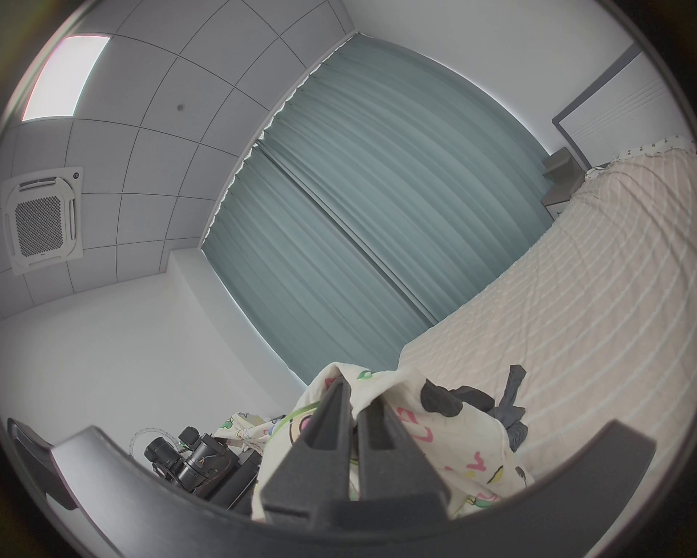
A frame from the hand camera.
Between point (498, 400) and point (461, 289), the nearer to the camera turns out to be point (498, 400).
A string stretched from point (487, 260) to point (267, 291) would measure 2.11 m.
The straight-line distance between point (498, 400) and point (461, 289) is 1.06 m.
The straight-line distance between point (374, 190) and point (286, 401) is 2.23 m.
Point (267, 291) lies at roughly 1.96 m from the camera.
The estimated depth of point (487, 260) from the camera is 1.24 m.
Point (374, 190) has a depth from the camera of 1.41 m.
